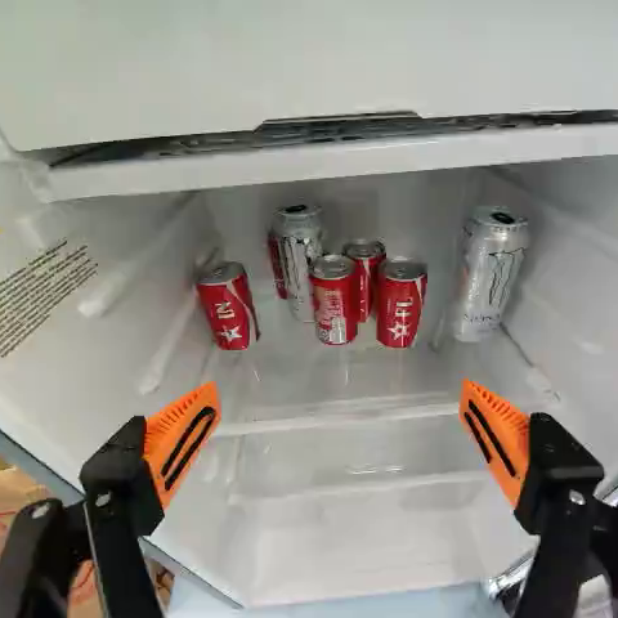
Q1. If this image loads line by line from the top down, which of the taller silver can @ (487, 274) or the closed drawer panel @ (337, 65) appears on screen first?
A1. the closed drawer panel

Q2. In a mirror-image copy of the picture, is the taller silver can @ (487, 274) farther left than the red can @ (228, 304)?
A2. yes

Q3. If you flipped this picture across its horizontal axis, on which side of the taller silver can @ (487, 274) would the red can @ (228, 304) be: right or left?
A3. left

